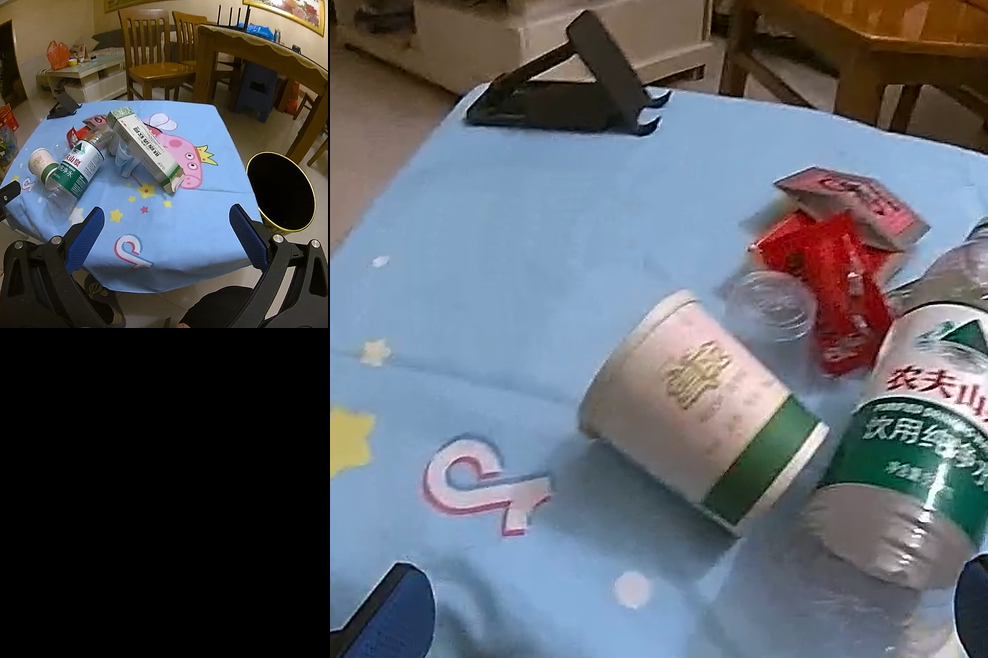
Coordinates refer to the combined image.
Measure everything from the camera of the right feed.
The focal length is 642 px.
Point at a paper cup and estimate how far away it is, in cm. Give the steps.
Pixel: (704, 410)
Endpoints: (619, 345), (780, 495)
Apparent span = sqrt((780 - 619)**2 + (495 - 345)**2) = 220 px
Real span ~ 7.2 cm
Depth = focal length * real span / apparent span = 642 * 7.2 / 220 = 21.0 cm
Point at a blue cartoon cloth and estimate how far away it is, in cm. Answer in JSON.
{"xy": [501, 253], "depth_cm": 34.3}
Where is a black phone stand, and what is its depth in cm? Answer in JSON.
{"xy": [584, 85], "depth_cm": 44.8}
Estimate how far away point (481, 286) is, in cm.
32.4
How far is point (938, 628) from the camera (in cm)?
21.6
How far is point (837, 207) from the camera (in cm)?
33.8
